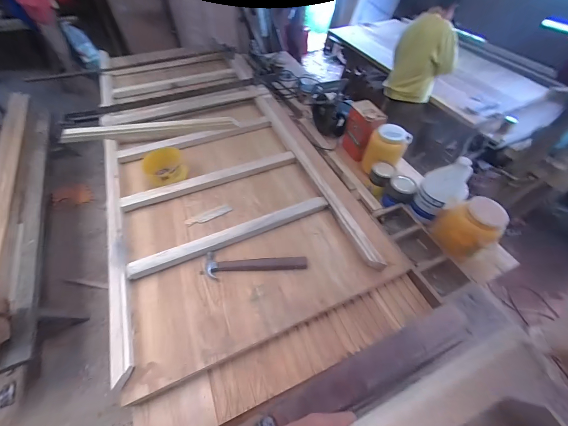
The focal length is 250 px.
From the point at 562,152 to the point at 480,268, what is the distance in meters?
1.419

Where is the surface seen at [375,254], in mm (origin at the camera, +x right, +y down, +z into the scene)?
(300, 135, 811)

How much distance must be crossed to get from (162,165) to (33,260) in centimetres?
131.8

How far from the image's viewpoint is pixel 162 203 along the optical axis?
98.7cm

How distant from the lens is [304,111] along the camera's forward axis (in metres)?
1.528

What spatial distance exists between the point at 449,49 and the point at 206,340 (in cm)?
272.8

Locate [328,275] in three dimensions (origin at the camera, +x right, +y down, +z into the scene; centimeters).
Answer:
(14.5, 20.4, 80.6)

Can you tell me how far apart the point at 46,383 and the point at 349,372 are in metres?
1.791

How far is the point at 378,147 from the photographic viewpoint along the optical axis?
3.844 feet

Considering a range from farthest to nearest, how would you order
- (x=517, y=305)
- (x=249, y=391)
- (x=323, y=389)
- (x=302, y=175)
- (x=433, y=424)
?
(x=517, y=305) > (x=323, y=389) > (x=302, y=175) > (x=249, y=391) > (x=433, y=424)

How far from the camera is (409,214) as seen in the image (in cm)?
102.6

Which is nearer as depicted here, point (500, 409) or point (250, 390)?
point (250, 390)

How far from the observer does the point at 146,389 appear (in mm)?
622

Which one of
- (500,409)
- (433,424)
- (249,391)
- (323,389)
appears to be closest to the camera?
(433,424)

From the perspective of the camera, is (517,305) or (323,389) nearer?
(323,389)

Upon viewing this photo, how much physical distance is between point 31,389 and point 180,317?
1.587m

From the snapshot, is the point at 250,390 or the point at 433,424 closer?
the point at 433,424

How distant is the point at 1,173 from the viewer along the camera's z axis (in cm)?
186.6

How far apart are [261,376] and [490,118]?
2596 mm

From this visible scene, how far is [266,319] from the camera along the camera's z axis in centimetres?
72.0

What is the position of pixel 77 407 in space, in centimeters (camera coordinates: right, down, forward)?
(-119.9, 112.6, 143.6)

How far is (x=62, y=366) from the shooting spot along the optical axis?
154.4 centimetres

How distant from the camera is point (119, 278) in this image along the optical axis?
74.3 centimetres
